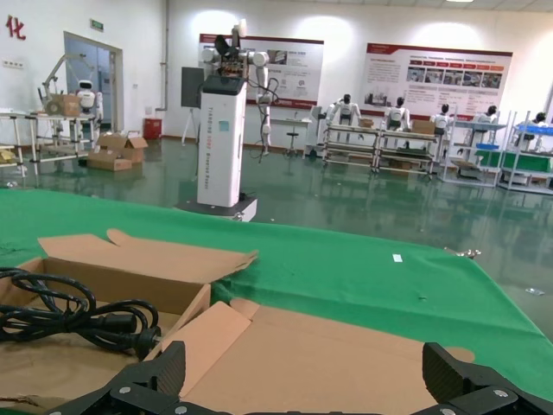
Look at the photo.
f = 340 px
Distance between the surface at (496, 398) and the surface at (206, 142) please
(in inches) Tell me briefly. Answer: The Euclidean distance from the surface at (496, 398) to the surface at (206, 142) measures 102.3 inches.
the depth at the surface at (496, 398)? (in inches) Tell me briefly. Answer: The surface at (496, 398) appears at a camera distance of 3.9 inches.
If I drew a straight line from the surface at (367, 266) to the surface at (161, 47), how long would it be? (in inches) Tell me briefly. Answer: The estimated distance from the surface at (161, 47) to the surface at (367, 266) is 291.3 inches.
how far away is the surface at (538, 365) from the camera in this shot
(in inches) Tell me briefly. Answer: The range from the camera to the surface at (538, 365) is 16.0 inches.
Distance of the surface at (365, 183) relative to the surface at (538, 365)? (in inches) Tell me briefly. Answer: The estimated distance from the surface at (365, 183) to the surface at (538, 365) is 186.5 inches.
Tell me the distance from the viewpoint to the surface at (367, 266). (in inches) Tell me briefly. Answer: Seen from the camera, the surface at (367, 266) lies at a depth of 25.6 inches.
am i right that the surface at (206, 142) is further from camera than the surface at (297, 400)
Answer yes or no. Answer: yes
